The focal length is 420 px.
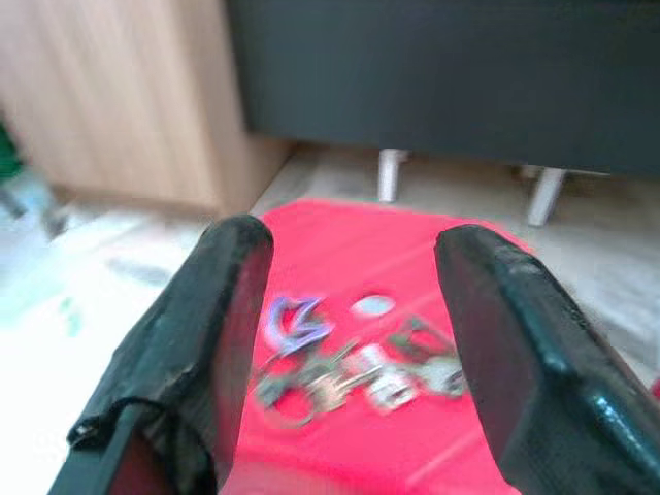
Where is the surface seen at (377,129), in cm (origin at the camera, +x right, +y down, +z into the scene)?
(12.5, -26.3, 96.8)

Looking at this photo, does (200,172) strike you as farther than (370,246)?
Yes

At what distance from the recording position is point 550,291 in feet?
0.215

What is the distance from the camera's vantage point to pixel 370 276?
356 millimetres

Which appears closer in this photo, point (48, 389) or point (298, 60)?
point (48, 389)

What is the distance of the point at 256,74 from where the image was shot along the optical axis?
97.1cm

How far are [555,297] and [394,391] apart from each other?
0.718 feet

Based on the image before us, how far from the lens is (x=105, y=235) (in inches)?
44.55

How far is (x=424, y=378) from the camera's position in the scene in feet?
0.888

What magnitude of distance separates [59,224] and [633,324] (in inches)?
56.79

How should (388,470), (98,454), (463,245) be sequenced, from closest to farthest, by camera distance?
(98,454) → (463,245) → (388,470)

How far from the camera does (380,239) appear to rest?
39.4 centimetres

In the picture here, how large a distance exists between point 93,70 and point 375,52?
0.607 m

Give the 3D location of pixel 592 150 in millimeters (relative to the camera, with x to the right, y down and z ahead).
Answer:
(566, -194, 866)

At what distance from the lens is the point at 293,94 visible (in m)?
0.974

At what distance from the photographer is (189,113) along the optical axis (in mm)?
895

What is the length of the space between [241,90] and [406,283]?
0.819m

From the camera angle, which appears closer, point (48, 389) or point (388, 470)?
point (388, 470)

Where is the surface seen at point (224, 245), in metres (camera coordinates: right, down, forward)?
(-0.019, 0.001, 0.077)

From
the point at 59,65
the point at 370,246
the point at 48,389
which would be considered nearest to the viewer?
the point at 370,246

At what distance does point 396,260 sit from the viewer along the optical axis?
0.372 meters

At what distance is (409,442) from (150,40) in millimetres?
864

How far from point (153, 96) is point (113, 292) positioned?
452mm
